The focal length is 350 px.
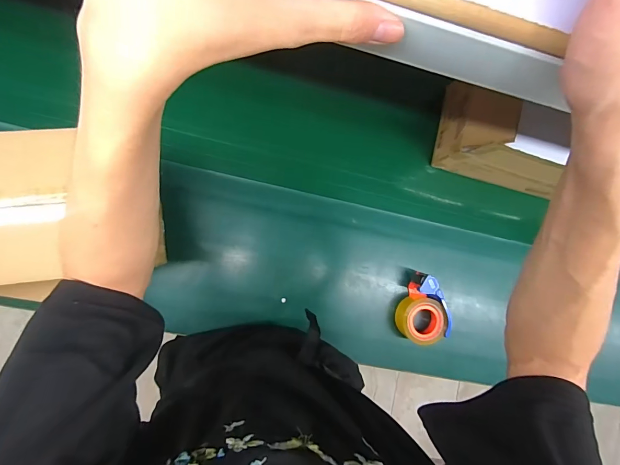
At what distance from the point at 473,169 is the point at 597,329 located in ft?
1.68

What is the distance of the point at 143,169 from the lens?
207 millimetres

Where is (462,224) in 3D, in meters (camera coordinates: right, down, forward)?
(0.381, -0.019, 0.863)

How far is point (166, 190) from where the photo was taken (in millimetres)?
704

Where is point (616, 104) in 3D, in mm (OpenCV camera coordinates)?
(132, -55, 149)

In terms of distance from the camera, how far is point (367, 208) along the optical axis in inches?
30.29

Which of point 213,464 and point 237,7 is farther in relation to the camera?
point 213,464

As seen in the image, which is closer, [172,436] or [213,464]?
[213,464]

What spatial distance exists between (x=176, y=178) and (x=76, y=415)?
541mm

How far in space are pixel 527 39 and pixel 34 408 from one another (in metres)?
0.37

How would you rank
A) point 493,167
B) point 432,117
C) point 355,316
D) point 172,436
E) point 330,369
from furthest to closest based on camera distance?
1. point 432,117
2. point 355,316
3. point 493,167
4. point 330,369
5. point 172,436

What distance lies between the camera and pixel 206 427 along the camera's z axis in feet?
1.09

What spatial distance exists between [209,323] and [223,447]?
50.6 cm

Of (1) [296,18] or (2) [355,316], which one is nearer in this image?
(1) [296,18]

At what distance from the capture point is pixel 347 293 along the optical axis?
0.78m

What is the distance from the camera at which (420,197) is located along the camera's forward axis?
3.050ft

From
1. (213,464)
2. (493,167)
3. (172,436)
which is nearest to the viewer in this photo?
(213,464)

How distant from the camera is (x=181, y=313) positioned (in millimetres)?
748

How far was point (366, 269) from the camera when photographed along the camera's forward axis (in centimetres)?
77.8

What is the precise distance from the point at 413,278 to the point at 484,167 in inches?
10.62

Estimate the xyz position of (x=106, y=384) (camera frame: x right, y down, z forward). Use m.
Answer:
(-0.148, 0.110, 0.252)

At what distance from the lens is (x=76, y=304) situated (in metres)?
0.27

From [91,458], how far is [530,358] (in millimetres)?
351
